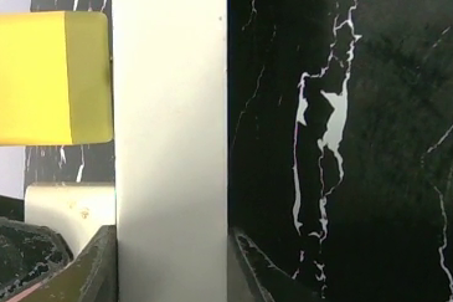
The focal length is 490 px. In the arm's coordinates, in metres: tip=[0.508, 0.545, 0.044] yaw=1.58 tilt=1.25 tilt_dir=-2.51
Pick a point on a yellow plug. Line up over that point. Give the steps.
Yellow plug: pixel (34, 68)
Where the gripper would land: (240, 232)
Gap right in the image ≈ -0.018 m
Gap up in the image ≈ 0.051 m
Image right, in the arm's axes = (cos(yaw), sin(yaw)) = (cos(1.58), sin(1.58)) = (-0.009, 1.000)
Image up, in the arm's axes = (-sin(yaw), cos(yaw)) = (-1.000, -0.009)
Move = gap right × image right + gap up × image up = -0.018 × (-0.009, 1.000) + 0.051 × (-1.000, -0.009) = (-0.051, -0.018) m
New position = tip + move = (0.508, 0.545) + (-0.051, -0.018) = (0.457, 0.527) m
Length of the move = √((-0.051)² + (-0.018)²) = 0.054 m
Lined up before moving (within 0.02 m)? 0.054 ≥ 0.02, so no
